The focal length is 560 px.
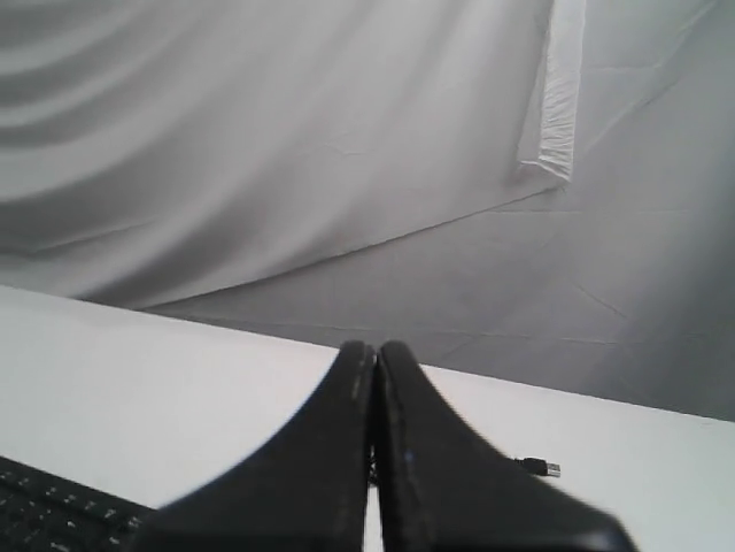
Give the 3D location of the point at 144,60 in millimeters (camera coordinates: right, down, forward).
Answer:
(-441, -381, 1131)

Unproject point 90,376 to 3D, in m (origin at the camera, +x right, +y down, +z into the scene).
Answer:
(-0.317, 0.142, 0.656)

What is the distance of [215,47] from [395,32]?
352 millimetres

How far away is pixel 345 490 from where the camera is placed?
0.062 m

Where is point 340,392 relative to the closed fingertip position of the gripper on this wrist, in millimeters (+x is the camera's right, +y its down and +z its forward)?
(-6, -11, -29)

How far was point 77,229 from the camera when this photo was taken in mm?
1309

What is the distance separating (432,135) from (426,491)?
97.0 cm

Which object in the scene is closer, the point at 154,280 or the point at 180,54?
the point at 180,54

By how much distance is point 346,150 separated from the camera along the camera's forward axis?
104.7cm

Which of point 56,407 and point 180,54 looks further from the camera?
point 180,54

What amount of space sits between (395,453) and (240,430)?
51.9 cm

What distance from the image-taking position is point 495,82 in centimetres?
94.8

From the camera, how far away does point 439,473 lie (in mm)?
67

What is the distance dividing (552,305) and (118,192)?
928 millimetres

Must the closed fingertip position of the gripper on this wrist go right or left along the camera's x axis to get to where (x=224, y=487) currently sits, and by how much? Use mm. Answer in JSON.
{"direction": "left", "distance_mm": 17}

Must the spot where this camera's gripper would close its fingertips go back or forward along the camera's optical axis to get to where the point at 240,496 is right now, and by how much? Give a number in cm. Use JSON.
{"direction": "back", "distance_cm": 6.0}

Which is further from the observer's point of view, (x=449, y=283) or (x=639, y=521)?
(x=449, y=283)

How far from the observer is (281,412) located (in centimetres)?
59.2

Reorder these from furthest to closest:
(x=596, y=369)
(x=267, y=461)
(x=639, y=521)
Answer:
1. (x=596, y=369)
2. (x=639, y=521)
3. (x=267, y=461)

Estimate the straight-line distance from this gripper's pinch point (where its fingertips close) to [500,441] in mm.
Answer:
476

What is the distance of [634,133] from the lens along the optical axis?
3.011 ft

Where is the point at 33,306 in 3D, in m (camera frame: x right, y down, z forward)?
(-0.510, 0.082, 0.876)

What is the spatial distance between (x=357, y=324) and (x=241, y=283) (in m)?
0.264

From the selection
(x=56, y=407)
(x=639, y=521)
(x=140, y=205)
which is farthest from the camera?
(x=140, y=205)

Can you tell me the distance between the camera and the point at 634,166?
927mm

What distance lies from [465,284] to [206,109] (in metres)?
0.606

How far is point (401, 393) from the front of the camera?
3.60 inches
